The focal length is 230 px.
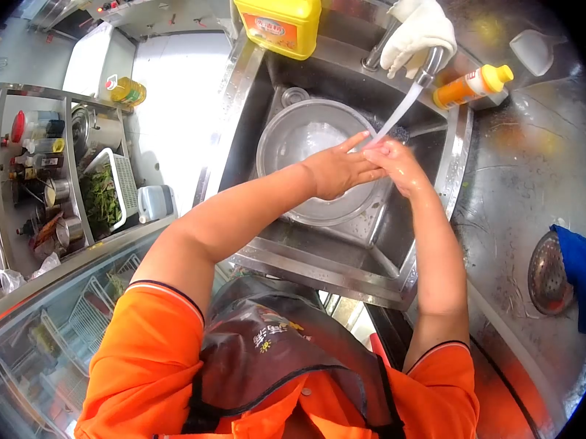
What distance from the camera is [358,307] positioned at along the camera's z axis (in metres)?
1.30

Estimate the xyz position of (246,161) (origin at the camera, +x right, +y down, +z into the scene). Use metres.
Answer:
(-0.129, -0.167, 0.613)

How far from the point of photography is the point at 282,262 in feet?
1.56

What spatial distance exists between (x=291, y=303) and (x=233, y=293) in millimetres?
326

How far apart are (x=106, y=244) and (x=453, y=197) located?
43.66 inches

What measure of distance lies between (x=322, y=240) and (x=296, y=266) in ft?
0.80

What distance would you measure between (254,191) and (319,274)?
26.2 cm

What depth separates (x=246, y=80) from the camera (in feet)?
1.34

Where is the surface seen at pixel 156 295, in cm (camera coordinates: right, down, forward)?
(-12.8, 7.1, 17.4)

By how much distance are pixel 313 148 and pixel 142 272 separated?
1.891 feet

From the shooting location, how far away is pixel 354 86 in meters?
0.50

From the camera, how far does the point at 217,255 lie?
0.886 feet

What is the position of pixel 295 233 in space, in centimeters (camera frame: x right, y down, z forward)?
(0.7, 4.5, 71.2)

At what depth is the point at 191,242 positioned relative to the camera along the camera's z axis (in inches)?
9.18

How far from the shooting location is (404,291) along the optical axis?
1.590 ft

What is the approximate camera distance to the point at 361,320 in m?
1.34

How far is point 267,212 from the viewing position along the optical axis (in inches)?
12.25
